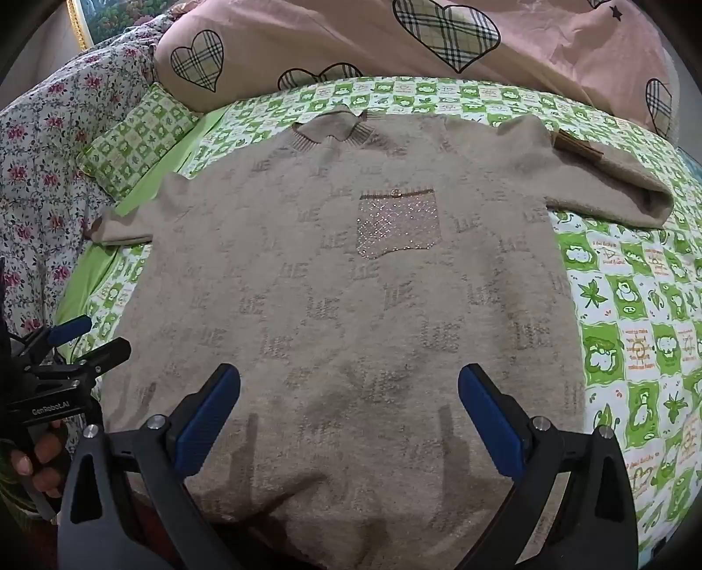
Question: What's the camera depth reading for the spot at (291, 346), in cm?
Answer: 20 cm or so.

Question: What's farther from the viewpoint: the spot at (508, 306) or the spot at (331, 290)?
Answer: That's the spot at (331, 290).

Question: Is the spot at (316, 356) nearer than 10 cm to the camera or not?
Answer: No

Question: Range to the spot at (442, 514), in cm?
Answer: I'd estimate 10 cm.

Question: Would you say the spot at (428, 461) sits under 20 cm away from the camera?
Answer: Yes

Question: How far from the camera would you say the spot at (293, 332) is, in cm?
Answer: Roughly 21 cm.

